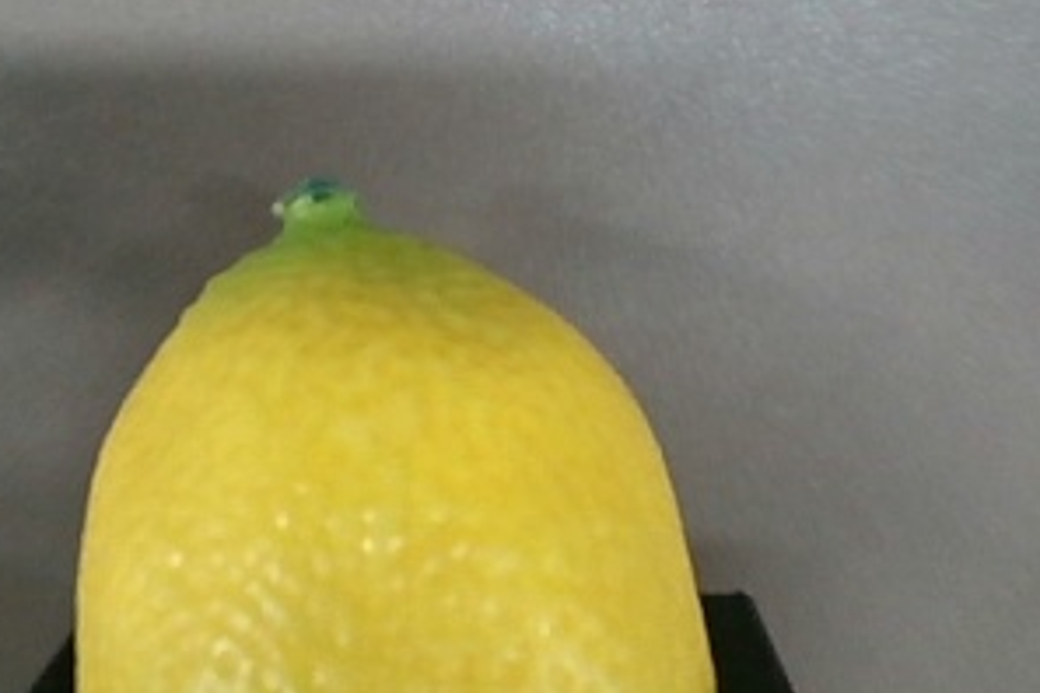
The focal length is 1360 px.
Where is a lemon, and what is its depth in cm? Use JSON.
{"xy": [404, 691], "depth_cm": 11.1}
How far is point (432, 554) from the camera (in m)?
0.115
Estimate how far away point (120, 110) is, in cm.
17.2
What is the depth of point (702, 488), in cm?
17.8
